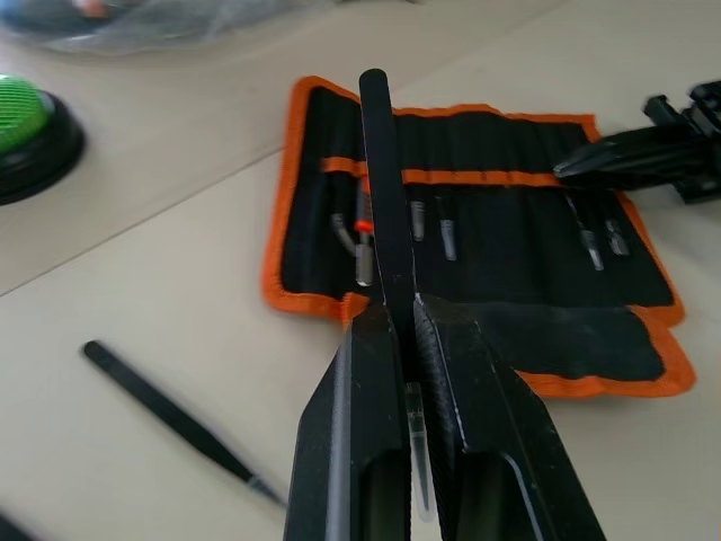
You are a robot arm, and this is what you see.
Which of pixel (671,370) and pixel (275,505) is the camera farther from?

pixel (671,370)

What's nearer the camera in this picture, pixel (421,183) or pixel (352,383)?

pixel (352,383)

How far off is pixel (47,111) from whoever took this picture, in millimetres?

241

Estimate the camera's range to pixel (157,384). I need it in millimetres.

179

How far off is pixel (108,142) from whoever took this picture, in millimetres?

264

